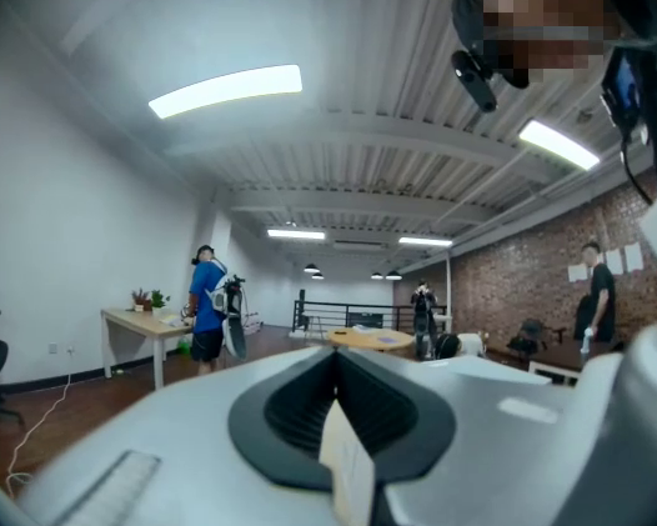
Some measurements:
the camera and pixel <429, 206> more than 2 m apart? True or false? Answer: true
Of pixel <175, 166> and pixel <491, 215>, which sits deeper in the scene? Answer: The farther one is pixel <491, 215>.
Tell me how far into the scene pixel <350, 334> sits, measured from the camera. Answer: Roughly 2.01 m.
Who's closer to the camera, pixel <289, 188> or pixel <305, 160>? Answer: Pixel <305, 160> sits closer.
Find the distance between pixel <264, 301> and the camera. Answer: I'd estimate 5.06 m.
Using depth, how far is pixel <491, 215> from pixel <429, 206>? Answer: ~1.41 m
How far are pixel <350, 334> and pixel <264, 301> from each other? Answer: Best guess: 3.68 m.
